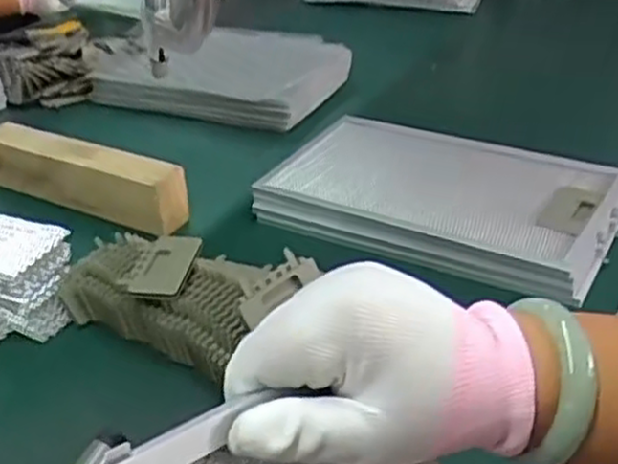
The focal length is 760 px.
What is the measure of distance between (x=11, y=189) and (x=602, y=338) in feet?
2.503

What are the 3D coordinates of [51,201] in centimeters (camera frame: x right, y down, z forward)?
(-30.1, -3.5, 87.2)

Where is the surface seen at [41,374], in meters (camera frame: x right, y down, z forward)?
(-0.240, 0.128, 0.660)

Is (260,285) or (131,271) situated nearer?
(260,285)

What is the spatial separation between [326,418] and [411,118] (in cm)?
130.8

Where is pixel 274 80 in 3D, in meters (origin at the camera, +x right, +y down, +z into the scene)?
(-0.048, -0.201, 1.038)

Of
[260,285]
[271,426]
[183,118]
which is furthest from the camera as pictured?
[183,118]

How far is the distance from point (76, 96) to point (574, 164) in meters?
0.710

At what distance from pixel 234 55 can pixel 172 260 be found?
0.514m

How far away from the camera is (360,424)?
10.90 inches

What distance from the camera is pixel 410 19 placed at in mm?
1421

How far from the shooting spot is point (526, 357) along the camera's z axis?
30.3 cm

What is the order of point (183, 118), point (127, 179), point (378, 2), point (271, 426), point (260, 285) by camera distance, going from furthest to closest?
point (378, 2) → point (183, 118) → point (127, 179) → point (260, 285) → point (271, 426)

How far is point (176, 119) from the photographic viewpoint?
1.056 meters

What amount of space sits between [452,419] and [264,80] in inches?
31.93

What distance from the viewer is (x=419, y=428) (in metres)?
0.283

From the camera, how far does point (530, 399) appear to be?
0.961 ft

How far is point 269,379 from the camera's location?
284 millimetres

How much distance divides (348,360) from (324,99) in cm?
88.3

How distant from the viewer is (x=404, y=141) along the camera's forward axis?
888mm

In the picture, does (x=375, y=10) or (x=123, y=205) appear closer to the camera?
(x=123, y=205)

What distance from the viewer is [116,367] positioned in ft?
2.195

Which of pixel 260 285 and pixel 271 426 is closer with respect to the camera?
pixel 271 426
